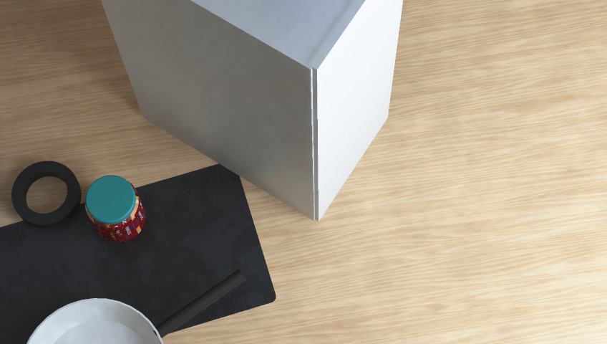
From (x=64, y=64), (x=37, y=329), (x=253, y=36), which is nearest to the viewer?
(x=253, y=36)

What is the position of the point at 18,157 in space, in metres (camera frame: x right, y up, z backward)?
(-0.499, 0.026, -2.124)

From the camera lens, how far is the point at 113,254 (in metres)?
2.059

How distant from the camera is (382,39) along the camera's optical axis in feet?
5.743

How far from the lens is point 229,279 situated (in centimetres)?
196.8

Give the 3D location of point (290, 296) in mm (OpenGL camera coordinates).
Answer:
(-22, -208, -2031)

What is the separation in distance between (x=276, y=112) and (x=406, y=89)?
502mm

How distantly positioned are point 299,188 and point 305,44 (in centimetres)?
48.7

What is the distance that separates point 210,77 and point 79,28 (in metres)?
0.552

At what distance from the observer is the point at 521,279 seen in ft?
6.676

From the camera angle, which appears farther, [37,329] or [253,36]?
[37,329]

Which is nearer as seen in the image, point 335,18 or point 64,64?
point 335,18

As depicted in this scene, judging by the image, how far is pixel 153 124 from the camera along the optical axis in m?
2.142

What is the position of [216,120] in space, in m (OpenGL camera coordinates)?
(-0.137, 0.081, -1.908)

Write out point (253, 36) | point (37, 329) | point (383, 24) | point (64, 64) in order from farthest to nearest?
point (64, 64) → point (37, 329) → point (383, 24) → point (253, 36)

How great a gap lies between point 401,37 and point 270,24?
0.707 metres

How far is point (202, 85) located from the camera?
1.801 m

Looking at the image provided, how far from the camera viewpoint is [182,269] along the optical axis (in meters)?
2.049

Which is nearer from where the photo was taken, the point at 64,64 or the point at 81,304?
the point at 81,304

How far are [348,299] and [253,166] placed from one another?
27.5 centimetres

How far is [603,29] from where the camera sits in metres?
2.192

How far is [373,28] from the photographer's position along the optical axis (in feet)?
5.433

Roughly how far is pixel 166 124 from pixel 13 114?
0.932 feet
